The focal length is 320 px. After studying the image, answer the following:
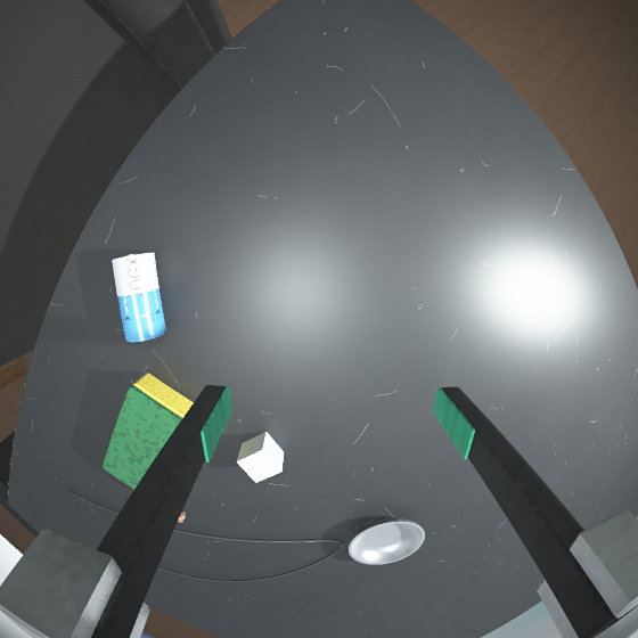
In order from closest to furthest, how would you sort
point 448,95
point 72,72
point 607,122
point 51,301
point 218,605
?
point 448,95, point 51,301, point 72,72, point 218,605, point 607,122

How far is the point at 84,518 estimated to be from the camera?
293 millimetres

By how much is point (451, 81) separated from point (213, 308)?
26.5cm

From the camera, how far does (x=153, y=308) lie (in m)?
0.205

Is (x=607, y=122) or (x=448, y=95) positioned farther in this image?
(x=607, y=122)

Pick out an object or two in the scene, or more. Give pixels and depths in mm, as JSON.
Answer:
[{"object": "sponge", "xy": [142, 427], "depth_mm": 218}, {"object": "battery", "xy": [139, 296], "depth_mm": 196}, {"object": "block", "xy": [261, 457], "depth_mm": 233}, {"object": "bowl", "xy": [386, 541], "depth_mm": 295}]

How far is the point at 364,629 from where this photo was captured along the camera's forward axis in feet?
1.232

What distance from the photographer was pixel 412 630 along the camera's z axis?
0.392 m

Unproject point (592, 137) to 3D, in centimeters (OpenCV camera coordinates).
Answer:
(142.0, -94.2, 101.0)

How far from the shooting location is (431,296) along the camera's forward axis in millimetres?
233

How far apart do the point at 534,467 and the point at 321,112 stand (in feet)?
1.382

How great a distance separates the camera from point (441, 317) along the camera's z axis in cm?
23.7

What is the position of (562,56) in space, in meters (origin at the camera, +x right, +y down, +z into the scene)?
(1.284, -1.386, 0.896)

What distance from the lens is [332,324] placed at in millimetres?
235

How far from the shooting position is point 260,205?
213 millimetres

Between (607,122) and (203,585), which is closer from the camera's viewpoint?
(203,585)

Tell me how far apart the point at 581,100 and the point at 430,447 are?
1912mm

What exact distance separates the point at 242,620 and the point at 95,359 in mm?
499
